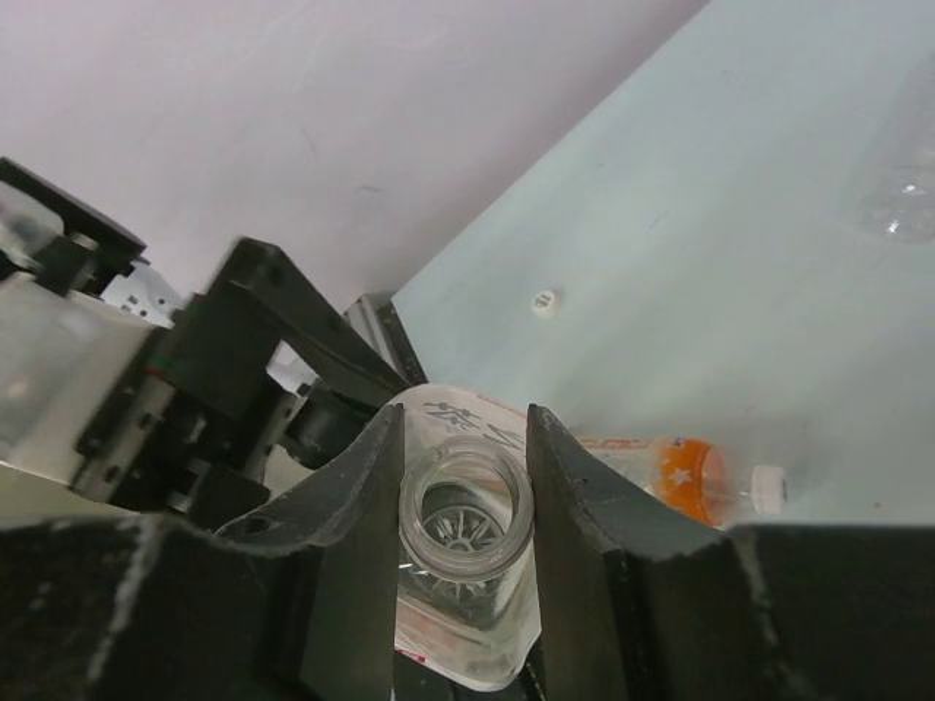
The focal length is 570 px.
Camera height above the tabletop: 43.4 cm
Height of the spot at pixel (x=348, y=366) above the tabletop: 30.5 cm
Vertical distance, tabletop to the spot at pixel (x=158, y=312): 28.9 cm
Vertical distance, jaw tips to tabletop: 33.0 cm
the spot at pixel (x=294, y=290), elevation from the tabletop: 34.2 cm
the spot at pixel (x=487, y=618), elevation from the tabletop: 28.2 cm
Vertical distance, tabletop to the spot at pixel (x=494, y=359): 0.0 cm
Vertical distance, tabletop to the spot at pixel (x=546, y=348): 0.0 cm
